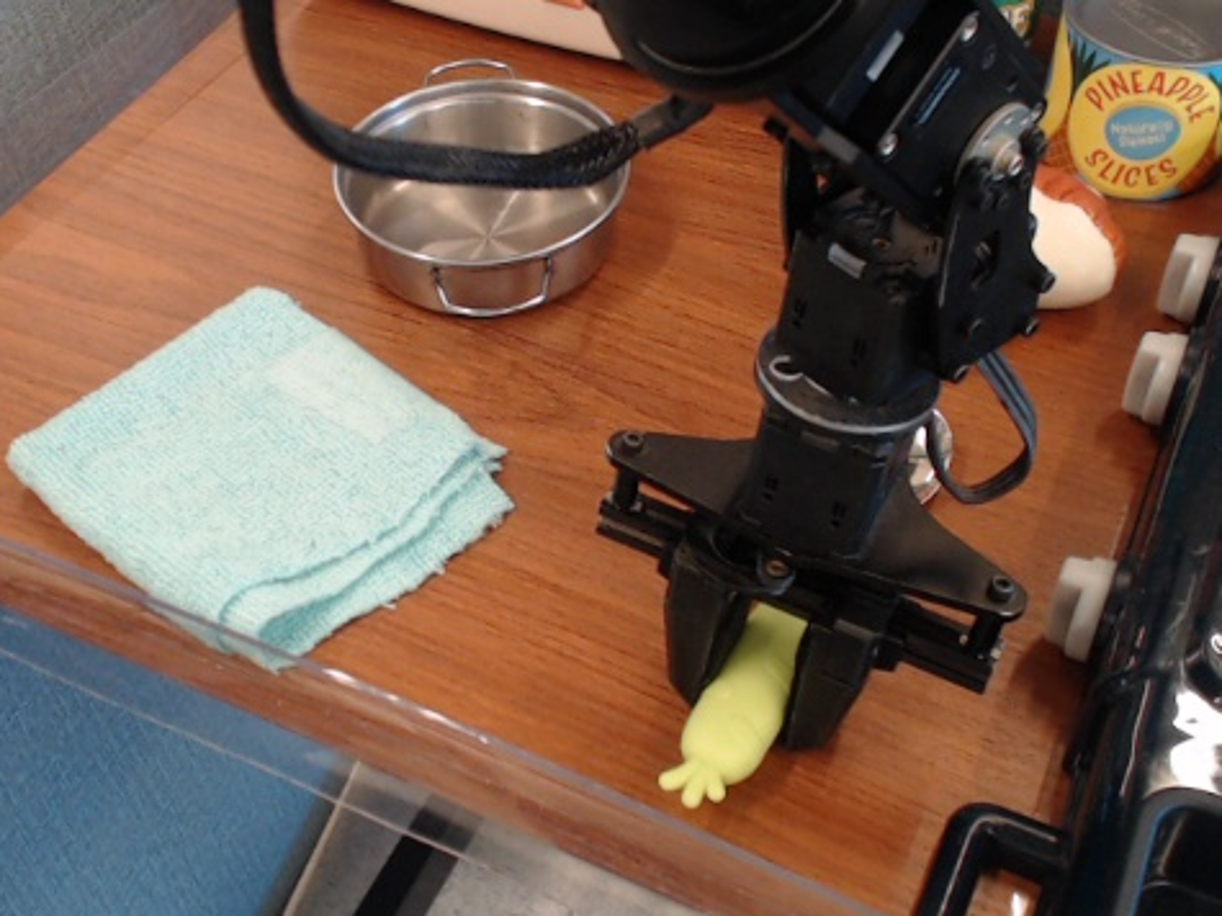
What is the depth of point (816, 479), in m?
0.340
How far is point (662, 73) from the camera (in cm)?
22.7
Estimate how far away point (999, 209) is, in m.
0.286
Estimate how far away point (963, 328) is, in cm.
30.6
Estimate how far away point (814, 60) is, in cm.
21.5
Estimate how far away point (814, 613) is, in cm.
37.4
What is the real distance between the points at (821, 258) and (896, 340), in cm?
2.2
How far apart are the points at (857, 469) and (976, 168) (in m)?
0.082
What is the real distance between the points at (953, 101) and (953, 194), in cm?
2.2
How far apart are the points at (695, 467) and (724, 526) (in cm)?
1.7
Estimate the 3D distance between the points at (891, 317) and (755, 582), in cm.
9.6
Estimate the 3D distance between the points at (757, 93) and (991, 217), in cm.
8.3
